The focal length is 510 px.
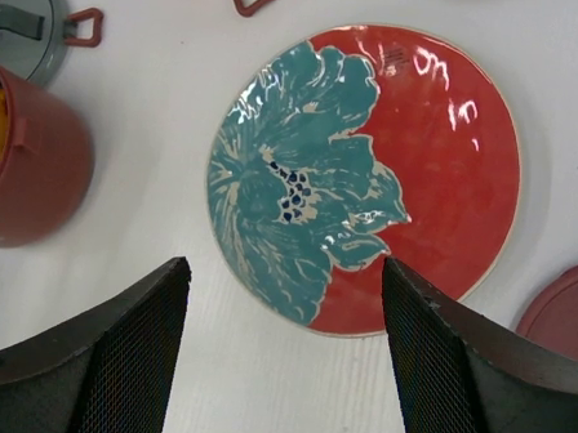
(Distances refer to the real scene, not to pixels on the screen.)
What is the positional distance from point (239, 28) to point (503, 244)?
269 millimetres

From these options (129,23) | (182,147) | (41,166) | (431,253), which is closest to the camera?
(431,253)

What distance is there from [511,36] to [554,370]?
0.328m

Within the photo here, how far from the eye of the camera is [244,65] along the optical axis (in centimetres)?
40.8

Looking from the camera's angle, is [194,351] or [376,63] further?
[194,351]

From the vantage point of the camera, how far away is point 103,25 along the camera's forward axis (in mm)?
466

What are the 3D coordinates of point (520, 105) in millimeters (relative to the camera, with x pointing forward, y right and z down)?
(333, 155, -75)

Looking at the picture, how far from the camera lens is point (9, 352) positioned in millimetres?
82

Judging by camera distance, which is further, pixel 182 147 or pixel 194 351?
pixel 182 147

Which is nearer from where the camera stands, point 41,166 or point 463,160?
point 463,160

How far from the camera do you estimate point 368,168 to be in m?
0.349

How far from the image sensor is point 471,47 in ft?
1.147

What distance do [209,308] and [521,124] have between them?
0.255 metres

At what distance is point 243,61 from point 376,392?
271mm

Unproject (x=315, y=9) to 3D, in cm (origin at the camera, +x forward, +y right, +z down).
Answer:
(39.6, 2.1, -16.5)

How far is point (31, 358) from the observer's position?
76mm

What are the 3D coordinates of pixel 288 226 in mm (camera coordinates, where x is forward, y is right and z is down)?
(360, 0, 7)

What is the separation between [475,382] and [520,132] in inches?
11.64

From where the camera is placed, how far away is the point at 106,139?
44.1cm

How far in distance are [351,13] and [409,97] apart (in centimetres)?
9.2

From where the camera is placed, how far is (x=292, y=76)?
14.58 inches

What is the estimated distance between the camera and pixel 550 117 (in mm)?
325

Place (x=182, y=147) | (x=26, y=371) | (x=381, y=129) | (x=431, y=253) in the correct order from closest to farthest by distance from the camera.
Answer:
1. (x=26, y=371)
2. (x=431, y=253)
3. (x=381, y=129)
4. (x=182, y=147)
